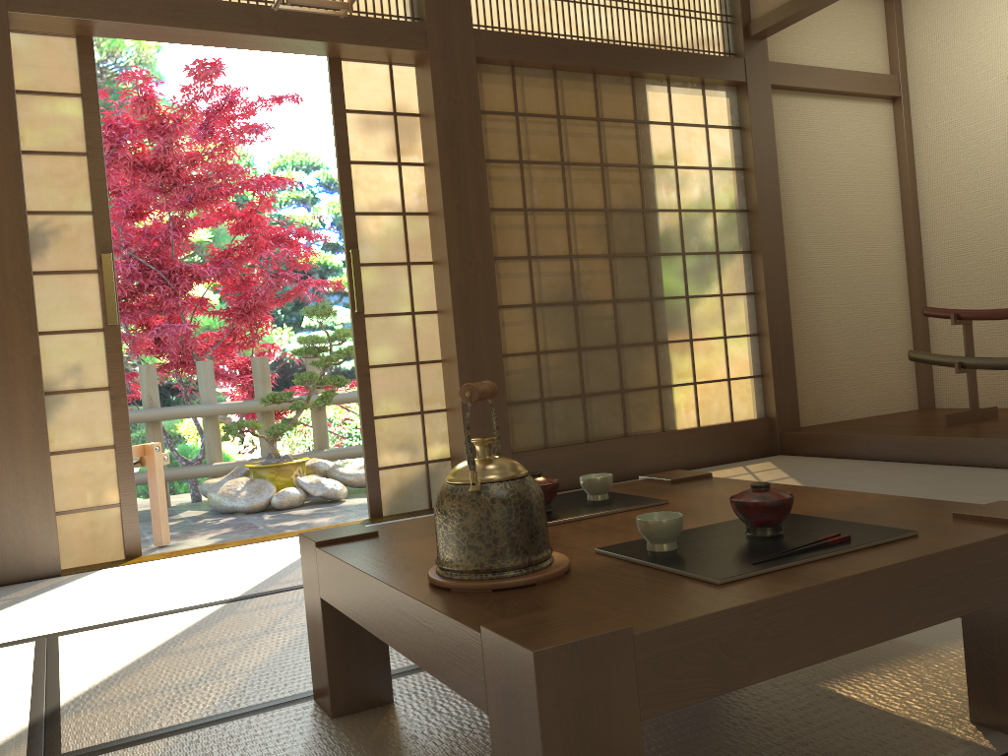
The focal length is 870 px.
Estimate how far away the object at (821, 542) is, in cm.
127.4
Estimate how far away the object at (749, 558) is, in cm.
138.3
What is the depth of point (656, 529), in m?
1.353
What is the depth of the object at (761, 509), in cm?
141.1
